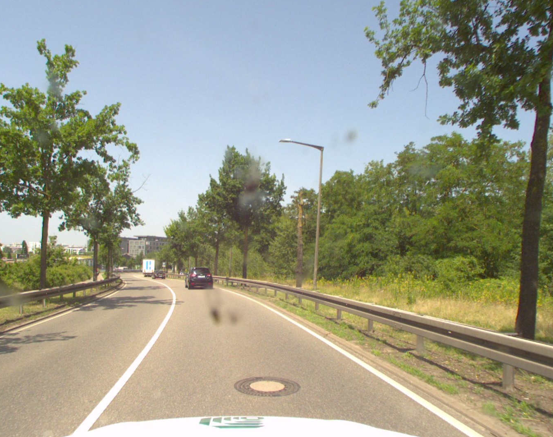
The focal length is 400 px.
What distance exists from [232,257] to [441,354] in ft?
172

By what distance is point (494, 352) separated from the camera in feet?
15.1

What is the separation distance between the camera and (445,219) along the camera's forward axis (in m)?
30.8

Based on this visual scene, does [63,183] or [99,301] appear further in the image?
[99,301]

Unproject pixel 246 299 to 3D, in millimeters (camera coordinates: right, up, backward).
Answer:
(-1438, -3754, -18363)

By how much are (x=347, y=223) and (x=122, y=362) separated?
32606 millimetres

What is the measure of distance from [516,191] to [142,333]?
26.7 metres

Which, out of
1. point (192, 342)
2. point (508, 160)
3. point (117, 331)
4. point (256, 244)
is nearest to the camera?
point (192, 342)

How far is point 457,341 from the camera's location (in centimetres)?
527

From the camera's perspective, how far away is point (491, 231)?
27.7 metres

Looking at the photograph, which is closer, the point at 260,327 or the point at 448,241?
the point at 260,327

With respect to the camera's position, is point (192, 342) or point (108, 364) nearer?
point (108, 364)

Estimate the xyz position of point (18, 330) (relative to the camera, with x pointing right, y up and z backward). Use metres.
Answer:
(-6.56, -2.78, -9.13)

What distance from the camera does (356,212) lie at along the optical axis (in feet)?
130

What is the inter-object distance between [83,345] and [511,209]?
30.7m

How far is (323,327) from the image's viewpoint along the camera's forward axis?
9543 millimetres

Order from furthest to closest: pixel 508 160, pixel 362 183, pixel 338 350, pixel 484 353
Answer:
1. pixel 362 183
2. pixel 508 160
3. pixel 338 350
4. pixel 484 353

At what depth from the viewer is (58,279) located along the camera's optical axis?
27941 millimetres

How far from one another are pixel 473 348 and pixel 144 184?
83.9ft

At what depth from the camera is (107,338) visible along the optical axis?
8.18 metres

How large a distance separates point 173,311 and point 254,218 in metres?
15.4

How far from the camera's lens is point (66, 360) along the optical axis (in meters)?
6.16

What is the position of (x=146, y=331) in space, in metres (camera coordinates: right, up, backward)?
(-3.18, -2.72, -9.16)
